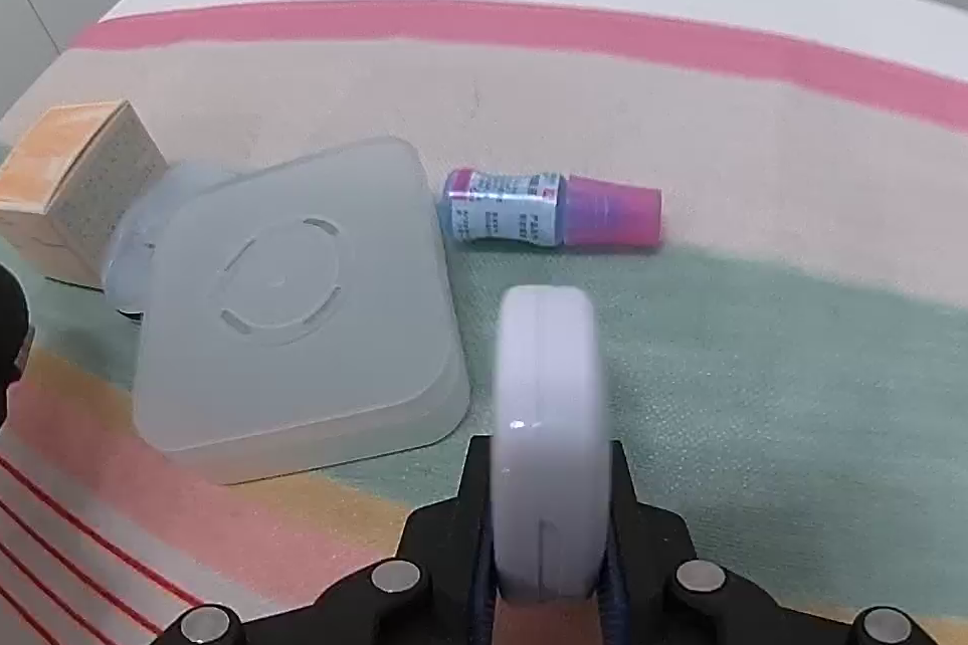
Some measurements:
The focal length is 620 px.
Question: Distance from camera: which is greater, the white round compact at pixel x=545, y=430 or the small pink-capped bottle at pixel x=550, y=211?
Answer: small pink-capped bottle

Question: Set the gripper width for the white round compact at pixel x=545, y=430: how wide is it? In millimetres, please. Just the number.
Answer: 17

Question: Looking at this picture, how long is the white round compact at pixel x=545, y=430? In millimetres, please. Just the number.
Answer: 51

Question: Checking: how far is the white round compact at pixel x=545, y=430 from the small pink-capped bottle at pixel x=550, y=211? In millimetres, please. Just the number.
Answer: 83

